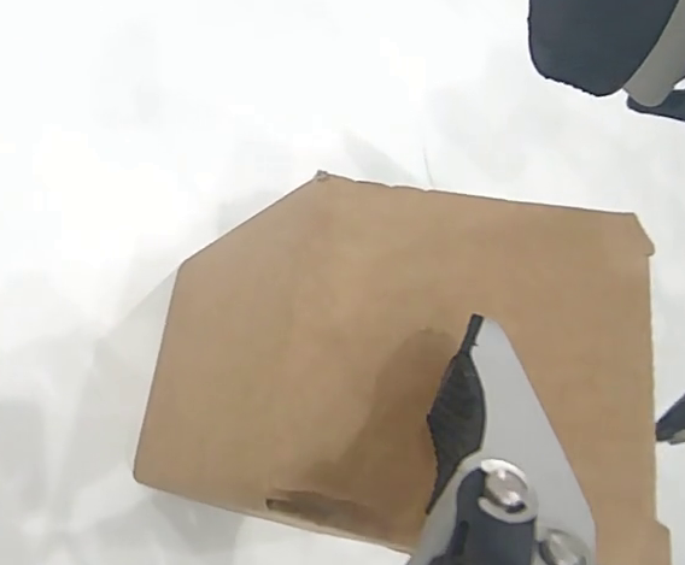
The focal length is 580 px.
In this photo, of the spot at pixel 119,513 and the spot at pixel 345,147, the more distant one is the spot at pixel 345,147.
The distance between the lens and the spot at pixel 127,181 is 20.5 centimeters.
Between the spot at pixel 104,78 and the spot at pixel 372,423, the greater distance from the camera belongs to the spot at pixel 104,78.
